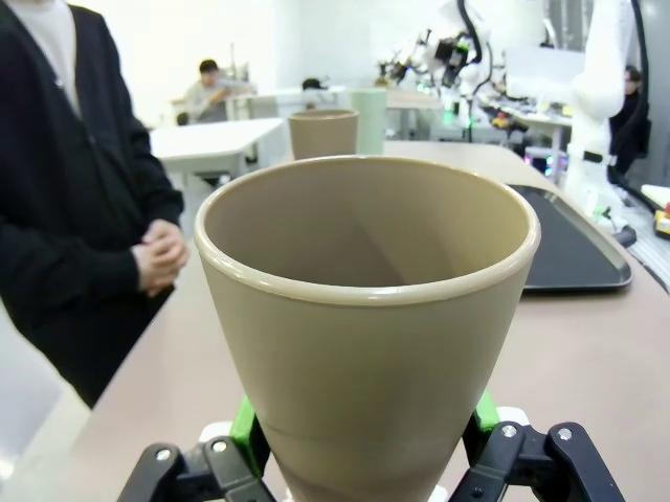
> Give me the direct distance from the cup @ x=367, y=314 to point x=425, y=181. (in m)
About 0.066 metres, straight-line.
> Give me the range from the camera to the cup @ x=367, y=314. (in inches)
2.3 inches or so.
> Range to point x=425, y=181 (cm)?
Somewhere near 11.3 centimetres.
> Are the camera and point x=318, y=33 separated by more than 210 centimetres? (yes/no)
Yes
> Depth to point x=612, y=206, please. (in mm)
The camera is 813 millimetres from point x=612, y=206.
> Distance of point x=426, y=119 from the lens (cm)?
I'd say 227.2 centimetres.
